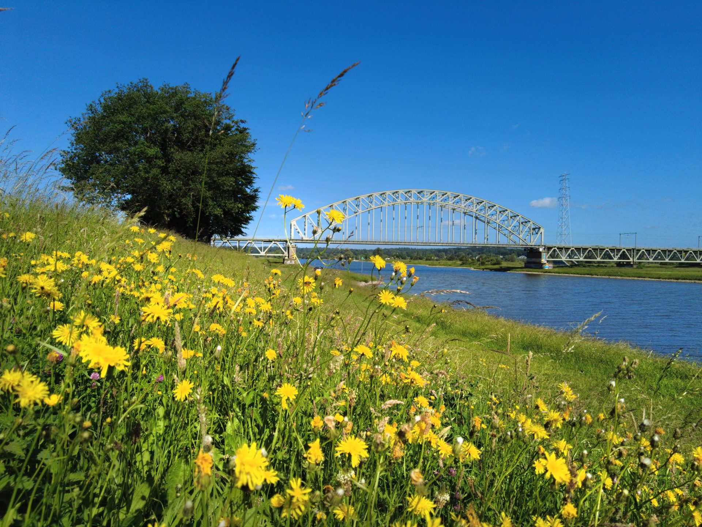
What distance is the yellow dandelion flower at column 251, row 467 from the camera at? 34.6 centimetres.
